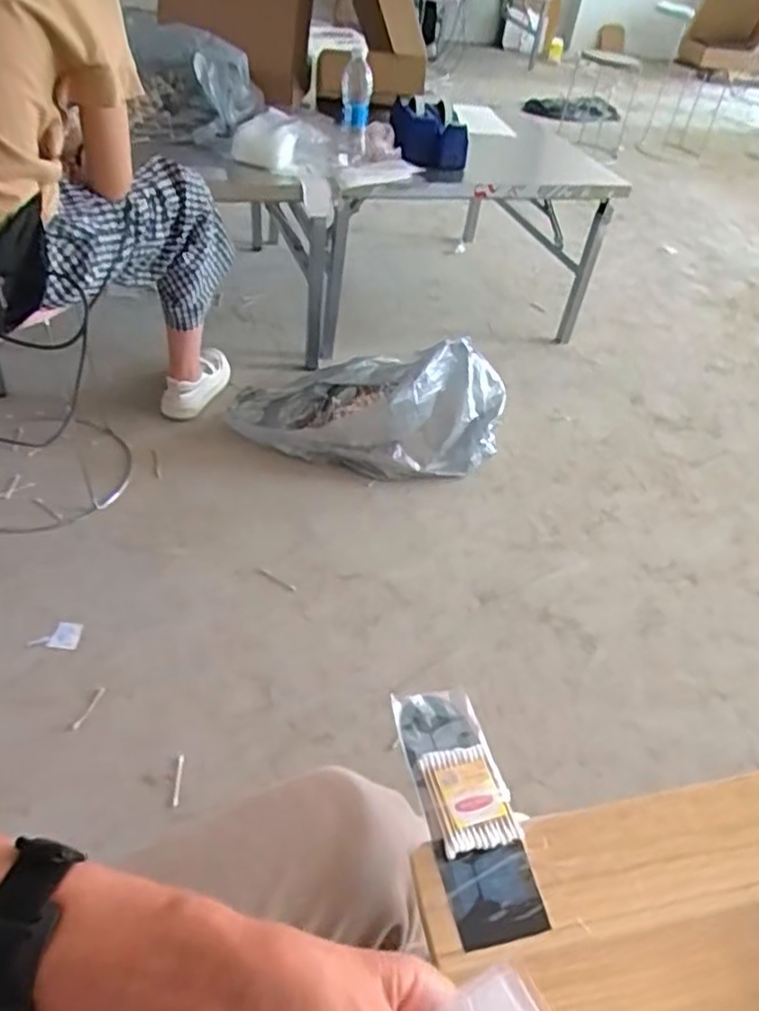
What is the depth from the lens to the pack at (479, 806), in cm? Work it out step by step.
Opposite edges: (432, 691), (509, 942)
Actual span across the line of sight ≈ 18.9 cm
Span in the image = √((509 - 432)² + (942 - 691)²) = 263 px
Focal length ≈ 690 px
Depth = focal length × actual span / span in the image = 690 × 18.9 / 263 = 49.6 cm
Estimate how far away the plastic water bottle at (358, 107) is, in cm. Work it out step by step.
Opposite edges: (360, 44), (360, 153)
Actual span across the line of sight ≈ 24.4 cm
Span in the image = 153 - 44 = 109 px
Depth = focal length × actual span / span in the image = 690 × 24.4 / 109 = 154.5 cm
